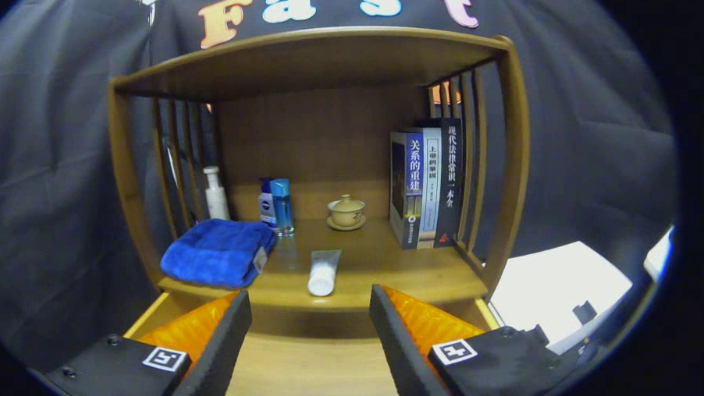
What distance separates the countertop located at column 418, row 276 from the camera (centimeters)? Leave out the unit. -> 36.9
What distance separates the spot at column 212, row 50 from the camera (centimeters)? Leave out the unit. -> 22.7
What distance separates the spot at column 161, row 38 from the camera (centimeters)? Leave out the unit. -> 85.4
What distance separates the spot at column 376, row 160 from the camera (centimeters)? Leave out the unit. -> 61.3
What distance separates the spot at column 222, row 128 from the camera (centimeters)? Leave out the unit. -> 57.4
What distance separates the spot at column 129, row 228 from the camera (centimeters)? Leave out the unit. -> 27.3
